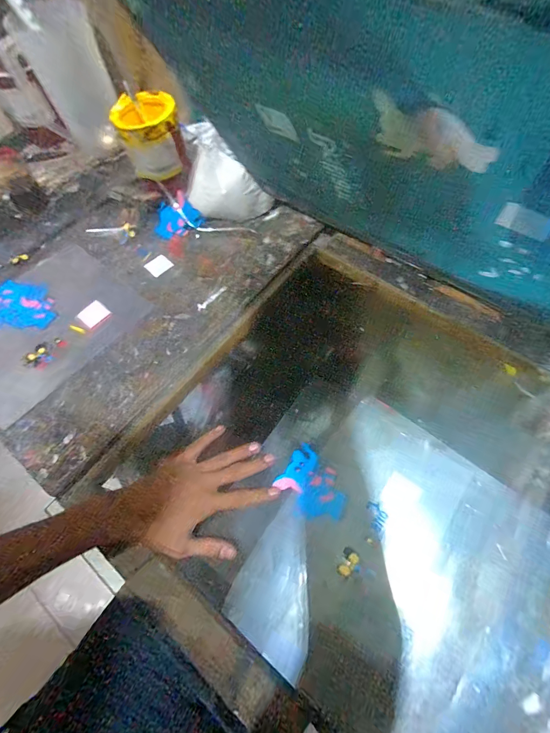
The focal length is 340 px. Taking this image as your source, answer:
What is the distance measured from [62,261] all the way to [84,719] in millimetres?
644

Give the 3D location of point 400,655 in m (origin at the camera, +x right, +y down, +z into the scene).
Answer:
(0.131, 0.301, 0.357)

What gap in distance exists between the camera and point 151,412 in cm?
49.1

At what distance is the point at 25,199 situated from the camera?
0.639 metres

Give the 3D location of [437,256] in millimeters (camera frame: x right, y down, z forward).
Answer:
(260, -177, 538)

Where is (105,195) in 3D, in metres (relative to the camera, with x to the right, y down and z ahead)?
(-0.334, -0.337, 0.665)

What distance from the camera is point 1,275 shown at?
23.53 inches

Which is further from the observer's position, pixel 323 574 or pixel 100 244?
pixel 100 244

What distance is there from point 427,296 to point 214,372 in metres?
0.366

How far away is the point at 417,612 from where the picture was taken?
372mm

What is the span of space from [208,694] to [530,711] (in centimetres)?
31.9

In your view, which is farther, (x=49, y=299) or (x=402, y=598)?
(x=49, y=299)

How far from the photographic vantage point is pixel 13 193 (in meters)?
0.615

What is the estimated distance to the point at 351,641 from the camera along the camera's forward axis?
0.365m

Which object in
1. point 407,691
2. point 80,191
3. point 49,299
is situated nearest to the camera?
point 407,691

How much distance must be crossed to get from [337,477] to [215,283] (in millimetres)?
365

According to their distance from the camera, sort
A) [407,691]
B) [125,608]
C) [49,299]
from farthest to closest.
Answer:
[49,299], [125,608], [407,691]

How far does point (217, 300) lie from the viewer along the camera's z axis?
562 mm

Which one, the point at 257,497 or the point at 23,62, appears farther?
the point at 23,62

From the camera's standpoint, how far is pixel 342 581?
384mm

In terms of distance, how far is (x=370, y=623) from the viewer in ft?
1.216

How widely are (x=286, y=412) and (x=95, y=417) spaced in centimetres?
27.0

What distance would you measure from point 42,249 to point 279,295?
18.15 inches
